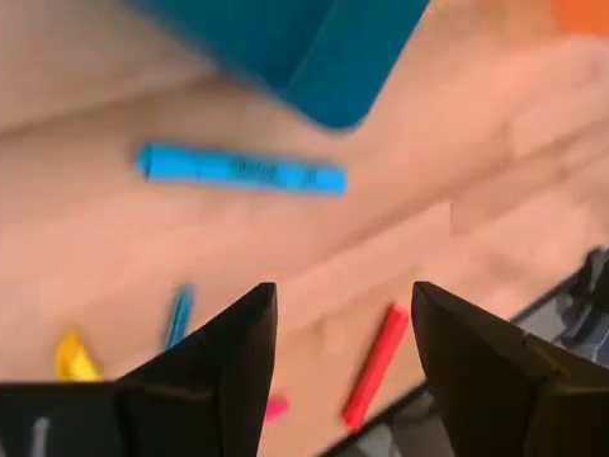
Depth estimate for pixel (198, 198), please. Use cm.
23.3
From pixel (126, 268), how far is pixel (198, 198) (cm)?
5.5
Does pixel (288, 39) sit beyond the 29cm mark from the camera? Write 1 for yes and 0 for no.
0
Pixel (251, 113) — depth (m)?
0.231
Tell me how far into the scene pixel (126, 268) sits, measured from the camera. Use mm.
226
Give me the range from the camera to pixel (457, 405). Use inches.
3.2
